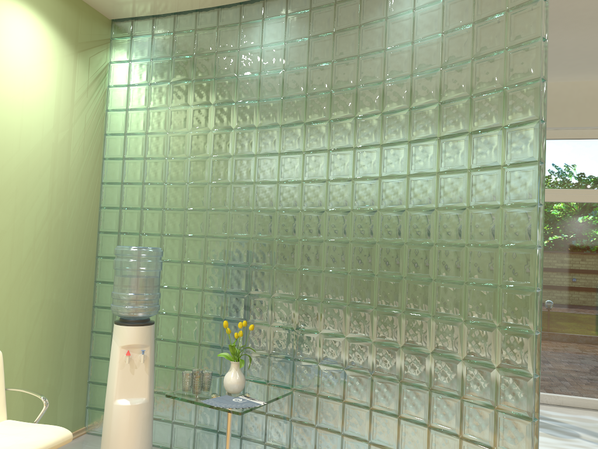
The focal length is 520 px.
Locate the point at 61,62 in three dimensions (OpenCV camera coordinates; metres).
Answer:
(-1.72, -1.17, 3.75)

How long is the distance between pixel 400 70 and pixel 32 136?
247 centimetres

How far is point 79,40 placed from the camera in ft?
12.9

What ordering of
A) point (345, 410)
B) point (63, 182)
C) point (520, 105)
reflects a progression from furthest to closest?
point (63, 182) → point (345, 410) → point (520, 105)

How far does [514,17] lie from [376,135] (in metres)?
0.99

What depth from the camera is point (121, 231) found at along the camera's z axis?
13.5 ft

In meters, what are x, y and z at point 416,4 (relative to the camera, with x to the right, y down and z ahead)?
(0.70, -1.30, 3.08)

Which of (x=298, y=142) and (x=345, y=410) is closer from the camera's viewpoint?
(x=345, y=410)

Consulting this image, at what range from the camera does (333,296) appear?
3.33 meters

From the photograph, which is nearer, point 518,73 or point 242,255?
point 518,73

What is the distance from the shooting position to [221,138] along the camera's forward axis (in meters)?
3.87

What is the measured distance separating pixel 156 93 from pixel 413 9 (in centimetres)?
210

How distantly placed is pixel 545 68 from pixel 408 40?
89cm

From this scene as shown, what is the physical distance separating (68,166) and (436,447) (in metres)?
3.14

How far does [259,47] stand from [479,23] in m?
1.62

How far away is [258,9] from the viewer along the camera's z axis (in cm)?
380

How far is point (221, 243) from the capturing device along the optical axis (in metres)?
3.81

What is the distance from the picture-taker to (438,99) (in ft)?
9.61

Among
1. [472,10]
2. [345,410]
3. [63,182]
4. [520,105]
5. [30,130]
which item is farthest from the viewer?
[63,182]

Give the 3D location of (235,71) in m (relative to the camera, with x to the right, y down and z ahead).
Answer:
(-0.47, -1.14, 3.85)

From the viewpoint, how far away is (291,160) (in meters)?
3.59

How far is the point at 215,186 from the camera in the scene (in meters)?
3.85

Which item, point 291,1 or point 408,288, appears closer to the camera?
point 408,288
